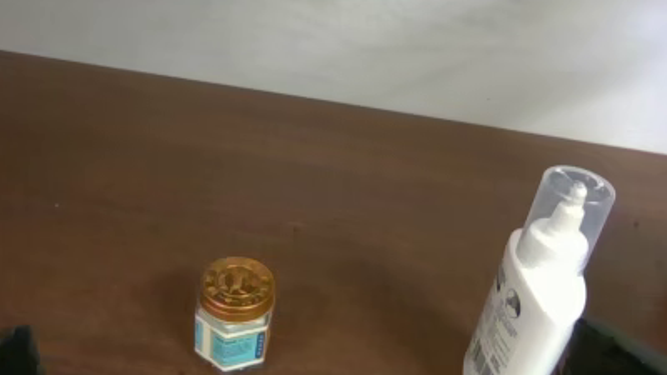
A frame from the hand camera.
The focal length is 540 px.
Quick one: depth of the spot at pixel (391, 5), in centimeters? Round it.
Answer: 58 cm
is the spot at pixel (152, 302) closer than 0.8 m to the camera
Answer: Yes
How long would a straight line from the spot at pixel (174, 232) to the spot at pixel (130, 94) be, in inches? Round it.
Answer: 10 in
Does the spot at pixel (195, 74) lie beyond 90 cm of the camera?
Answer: No
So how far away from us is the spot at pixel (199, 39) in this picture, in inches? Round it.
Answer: 24 in
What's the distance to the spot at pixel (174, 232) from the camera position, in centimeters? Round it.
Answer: 39 cm
